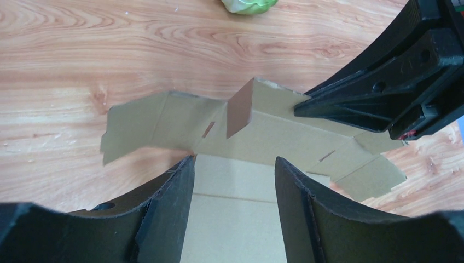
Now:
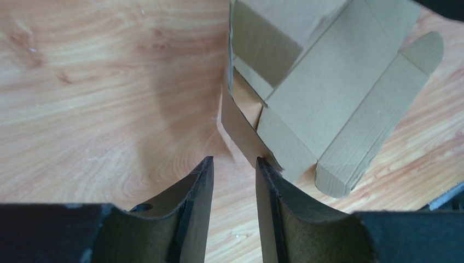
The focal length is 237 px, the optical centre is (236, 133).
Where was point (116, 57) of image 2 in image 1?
hidden
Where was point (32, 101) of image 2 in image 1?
[95, 134]
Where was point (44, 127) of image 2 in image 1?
[98, 152]
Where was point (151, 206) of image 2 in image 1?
on the gripper
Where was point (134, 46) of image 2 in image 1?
hidden
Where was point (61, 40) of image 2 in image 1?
[121, 99]
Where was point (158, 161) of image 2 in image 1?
hidden
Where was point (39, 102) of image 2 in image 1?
[100, 135]
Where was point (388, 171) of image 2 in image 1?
hidden
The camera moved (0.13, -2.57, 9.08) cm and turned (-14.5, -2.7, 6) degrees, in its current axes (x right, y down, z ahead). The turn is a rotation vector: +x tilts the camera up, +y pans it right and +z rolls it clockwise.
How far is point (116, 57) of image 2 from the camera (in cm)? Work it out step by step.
In image 1: hidden, so can't triangulate
Estimated depth ~ 18.4 cm
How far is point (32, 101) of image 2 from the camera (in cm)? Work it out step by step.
In image 1: (95, 134)
Lens distortion: small
Without the rotation = (95, 134) rotated by (14.5, 2.7, -6) degrees = (104, 88)
Shift in x = 104 - 32 = 72 px
Pixels from centre = 104 - 236 = -132 px
Depth = (focal length * move right - pixels from centre * move ahead) / shift = (237 * 0.13 - (-132) * 9.08) / 72 = (30.81 - (-1198.56)) / 72 = 1229.37 / 72 = 17.1 cm
